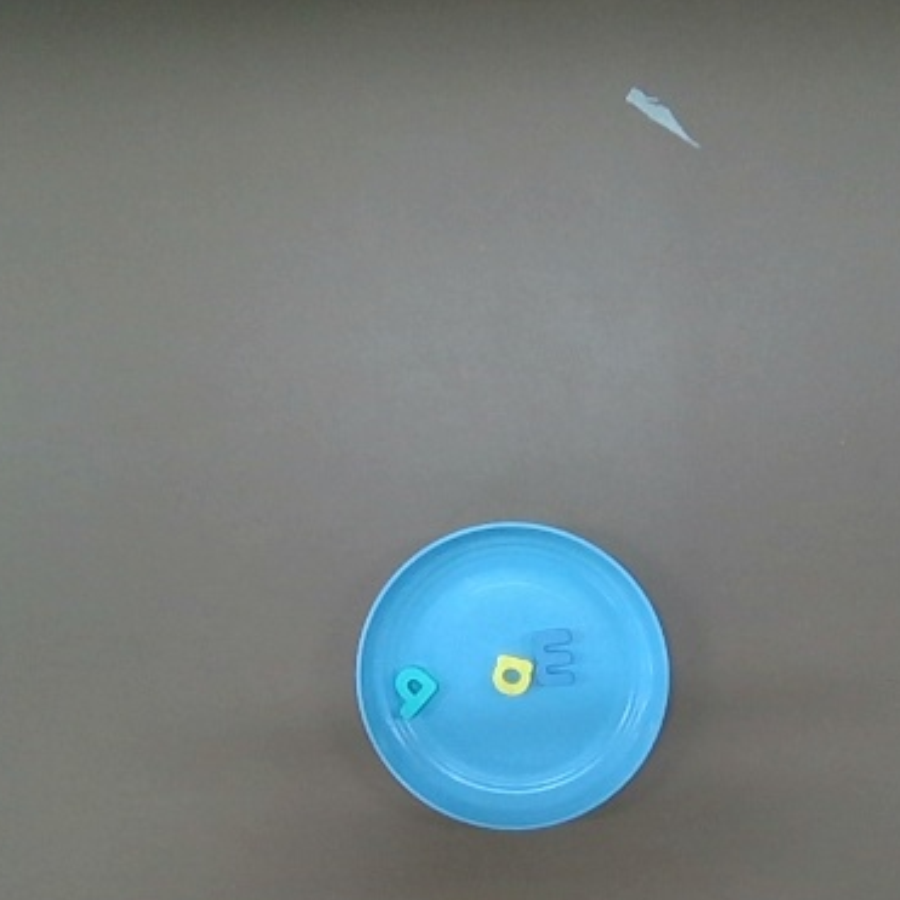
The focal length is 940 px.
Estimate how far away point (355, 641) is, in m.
0.618
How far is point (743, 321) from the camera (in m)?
0.590
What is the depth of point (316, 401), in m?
0.603
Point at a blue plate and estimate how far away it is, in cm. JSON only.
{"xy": [510, 656], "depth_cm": 61.0}
